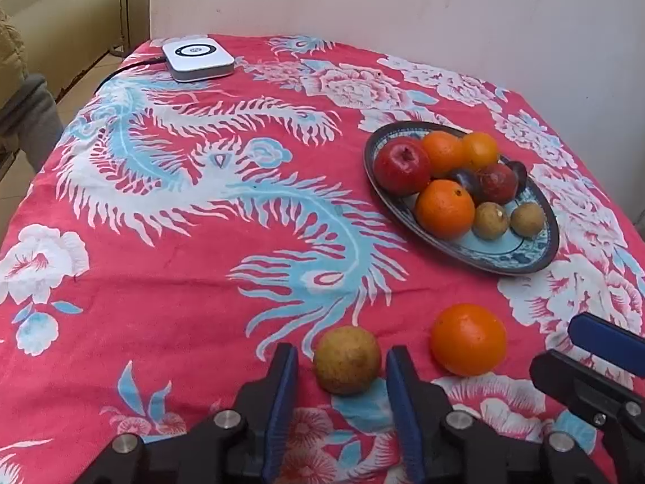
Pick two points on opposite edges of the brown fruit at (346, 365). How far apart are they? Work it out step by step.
True size ≈ 2.6 cm
Endpoints: (346, 326), (346, 394)
Size in the image = 394 − 326 = 68 px
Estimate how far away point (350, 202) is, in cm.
19.6
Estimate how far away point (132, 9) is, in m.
1.25
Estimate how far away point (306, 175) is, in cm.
20.5
